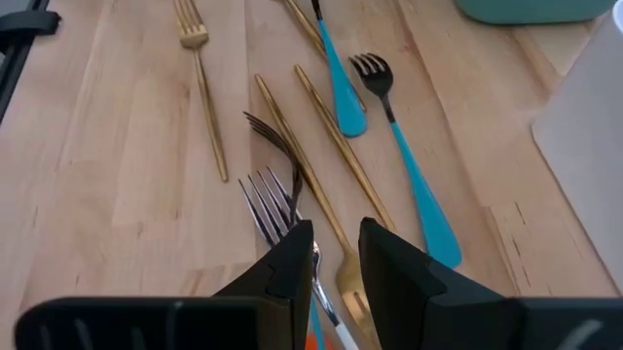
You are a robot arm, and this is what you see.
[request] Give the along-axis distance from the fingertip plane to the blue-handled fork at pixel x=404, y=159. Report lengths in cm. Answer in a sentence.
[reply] The blue-handled fork at pixel x=404, y=159 lies ahead of the gripper tips, along the gripper axis, by 10.2 centimeters.
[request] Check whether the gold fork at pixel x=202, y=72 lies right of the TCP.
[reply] no
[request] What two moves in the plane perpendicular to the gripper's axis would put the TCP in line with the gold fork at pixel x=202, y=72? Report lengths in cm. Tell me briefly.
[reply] You'd move 9.7 centimeters left and 4.6 centimeters up.
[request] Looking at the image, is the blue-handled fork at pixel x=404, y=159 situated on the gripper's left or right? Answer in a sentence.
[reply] Horizontally, the blue-handled fork at pixel x=404, y=159 is offset from the gripper to the right.
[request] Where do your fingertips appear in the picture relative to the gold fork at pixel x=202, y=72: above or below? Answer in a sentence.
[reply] In the picture, the fingertips are below the gold fork at pixel x=202, y=72.
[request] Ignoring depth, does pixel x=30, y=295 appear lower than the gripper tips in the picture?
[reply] Yes.
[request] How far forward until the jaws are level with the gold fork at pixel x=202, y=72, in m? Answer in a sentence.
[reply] The gripper's remaining advance to be level with the gold fork at pixel x=202, y=72 is 0.170 meters.
